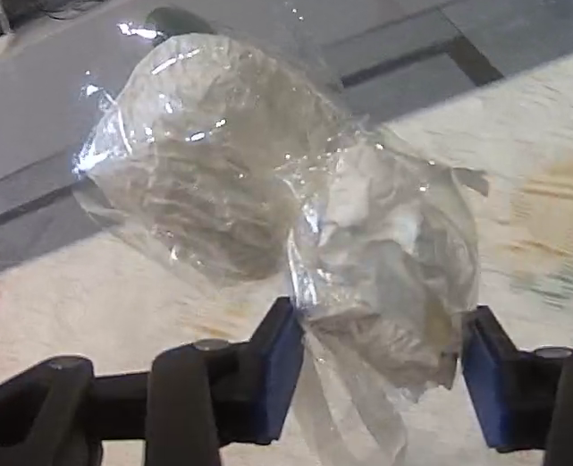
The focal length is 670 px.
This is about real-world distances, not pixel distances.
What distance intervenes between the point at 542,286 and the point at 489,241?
0.158 ft

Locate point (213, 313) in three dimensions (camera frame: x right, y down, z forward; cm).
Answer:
(-4.5, 4.9, 40.8)

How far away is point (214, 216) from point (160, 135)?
1.9cm

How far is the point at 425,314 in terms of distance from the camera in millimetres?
113

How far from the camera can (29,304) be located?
1.596ft

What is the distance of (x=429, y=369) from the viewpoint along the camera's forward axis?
0.12 meters

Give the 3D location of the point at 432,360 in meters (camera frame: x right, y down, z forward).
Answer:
(0.025, 0.023, 0.115)

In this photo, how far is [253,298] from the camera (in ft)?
1.32

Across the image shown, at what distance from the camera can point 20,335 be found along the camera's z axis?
0.46 m

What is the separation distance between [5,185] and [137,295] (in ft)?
4.70

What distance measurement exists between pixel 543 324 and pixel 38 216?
54.60 inches

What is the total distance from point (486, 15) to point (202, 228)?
4.946 ft

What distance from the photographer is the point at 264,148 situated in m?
0.13

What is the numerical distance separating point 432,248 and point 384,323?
17 mm

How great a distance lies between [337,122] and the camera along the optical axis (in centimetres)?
13.4

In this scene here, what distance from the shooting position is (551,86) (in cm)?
45.2

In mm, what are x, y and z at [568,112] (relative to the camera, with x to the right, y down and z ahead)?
(192, -81, 423)

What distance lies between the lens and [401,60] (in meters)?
1.43
